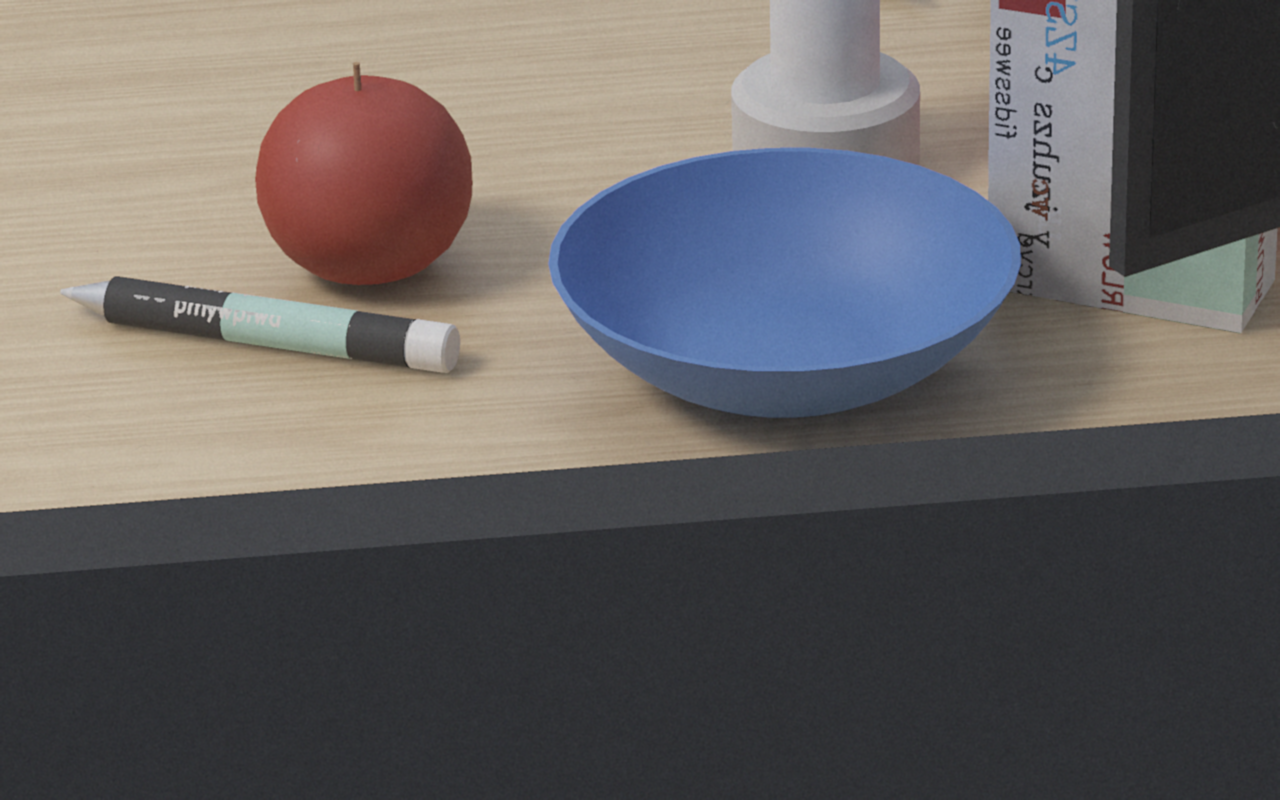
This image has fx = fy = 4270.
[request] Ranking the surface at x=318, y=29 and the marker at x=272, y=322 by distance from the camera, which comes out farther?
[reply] surface at x=318, y=29
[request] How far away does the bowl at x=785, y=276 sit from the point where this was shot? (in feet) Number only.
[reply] 4.9
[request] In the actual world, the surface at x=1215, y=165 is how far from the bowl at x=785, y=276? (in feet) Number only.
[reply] 0.8
